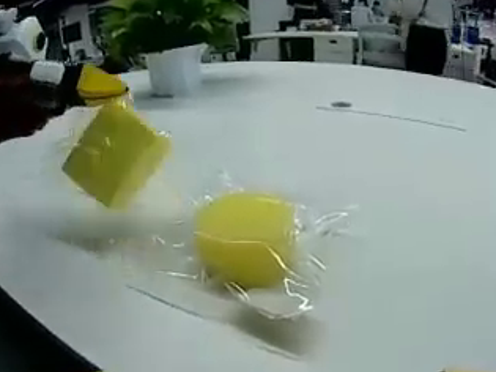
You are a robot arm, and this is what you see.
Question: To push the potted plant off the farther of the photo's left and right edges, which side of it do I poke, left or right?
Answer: left

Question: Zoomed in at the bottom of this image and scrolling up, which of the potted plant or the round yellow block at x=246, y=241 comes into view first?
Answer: the round yellow block

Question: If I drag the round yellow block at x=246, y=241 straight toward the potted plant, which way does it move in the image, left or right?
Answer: left

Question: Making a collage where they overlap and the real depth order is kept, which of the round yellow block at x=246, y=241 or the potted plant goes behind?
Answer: the potted plant

